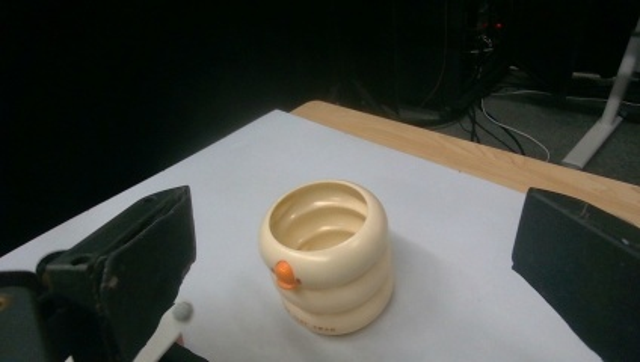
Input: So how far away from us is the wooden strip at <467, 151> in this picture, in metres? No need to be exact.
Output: 0.48 m
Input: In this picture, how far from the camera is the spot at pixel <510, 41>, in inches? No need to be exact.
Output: 69 in
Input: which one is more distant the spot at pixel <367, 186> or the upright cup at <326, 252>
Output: The spot at pixel <367, 186>
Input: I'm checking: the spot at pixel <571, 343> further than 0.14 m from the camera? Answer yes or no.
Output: Yes
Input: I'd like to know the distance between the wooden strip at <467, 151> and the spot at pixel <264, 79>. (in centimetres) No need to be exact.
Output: 89 cm
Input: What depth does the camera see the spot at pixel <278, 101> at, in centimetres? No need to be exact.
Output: 128 cm
